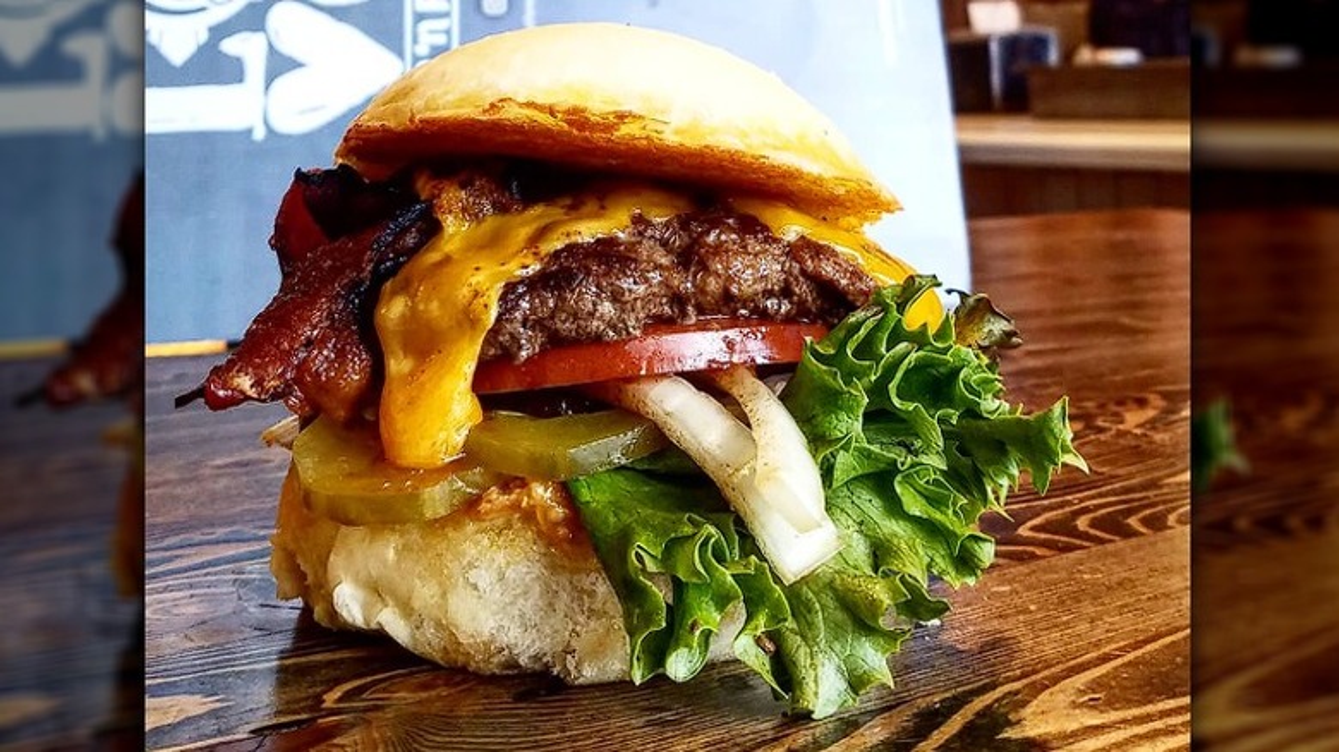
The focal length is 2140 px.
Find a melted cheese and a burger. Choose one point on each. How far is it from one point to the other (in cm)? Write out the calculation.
Melted cheese: at (479, 275), depth ≈ 42.6 cm
Burger: at (625, 375), depth ≈ 43.3 cm
Offset in the image plane ≈ 3.5 cm
Depth offset = 43.3 - 42.6 = 0.7 cm
Distance = √(offset in the image plane² + depth offset²) = √(3.5² + 0.7²) = 3.6 cm
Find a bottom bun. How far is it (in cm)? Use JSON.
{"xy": [462, 589], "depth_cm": 43.6}
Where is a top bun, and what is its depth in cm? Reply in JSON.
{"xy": [618, 117], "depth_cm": 42.5}
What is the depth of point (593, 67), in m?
0.432
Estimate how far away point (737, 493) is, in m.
0.417
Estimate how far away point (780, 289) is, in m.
0.449
